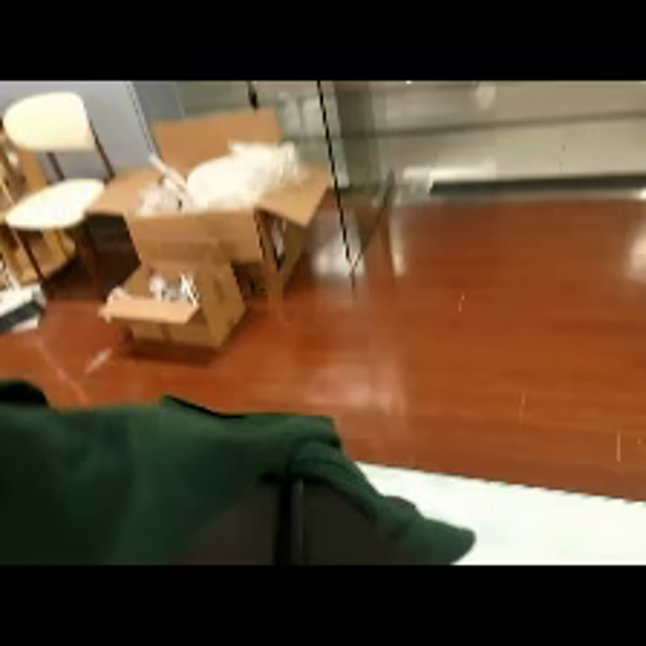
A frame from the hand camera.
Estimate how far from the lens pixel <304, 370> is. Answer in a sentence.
Relative to the camera, pixel <304, 370> sits at a depth of 198 centimetres.
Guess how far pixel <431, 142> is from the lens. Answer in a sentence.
From where the picture was taken, pixel <431, 142> is about 277 centimetres away.
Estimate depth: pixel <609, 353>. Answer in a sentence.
Pixel <609, 353> is at a depth of 178 centimetres.
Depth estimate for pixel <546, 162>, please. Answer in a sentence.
The camera depth at pixel <546, 162> is 265 centimetres.
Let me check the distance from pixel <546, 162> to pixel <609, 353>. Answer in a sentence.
A straight line from pixel <546, 162> to pixel <609, 353> would be 117 centimetres long.
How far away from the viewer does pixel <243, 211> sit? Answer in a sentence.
From where the picture was taken, pixel <243, 211> is about 212 centimetres away.
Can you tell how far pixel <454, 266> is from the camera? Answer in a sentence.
Seen from the camera, pixel <454, 266> lies at a depth of 224 centimetres.
